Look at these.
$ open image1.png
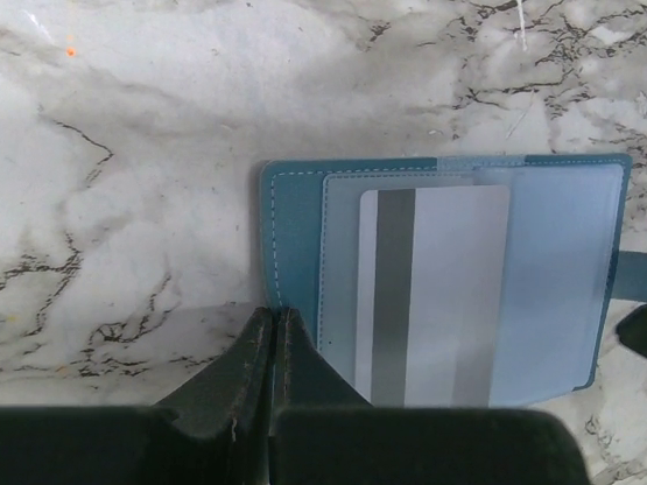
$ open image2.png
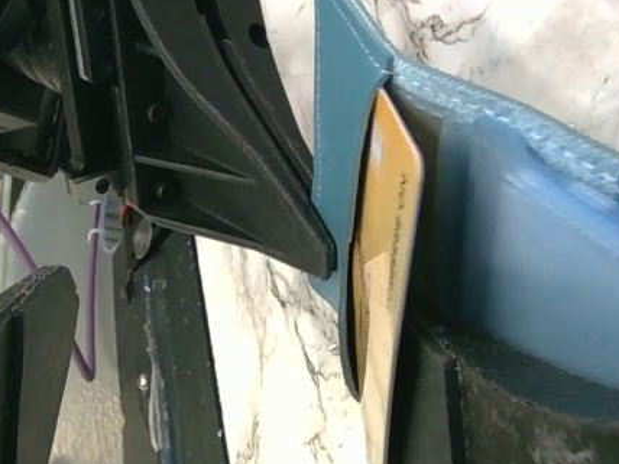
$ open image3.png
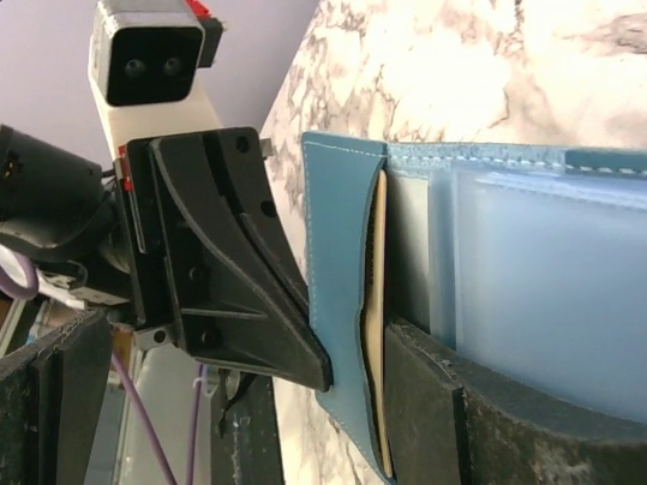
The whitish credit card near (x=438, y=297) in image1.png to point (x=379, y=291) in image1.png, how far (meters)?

approx. 0.025 m

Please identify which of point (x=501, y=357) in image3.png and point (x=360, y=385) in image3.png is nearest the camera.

point (x=501, y=357) in image3.png

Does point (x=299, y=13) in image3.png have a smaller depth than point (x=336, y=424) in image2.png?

nope

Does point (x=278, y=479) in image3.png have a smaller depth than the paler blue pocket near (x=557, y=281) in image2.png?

nope

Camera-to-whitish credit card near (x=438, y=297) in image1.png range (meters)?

approx. 0.181 m

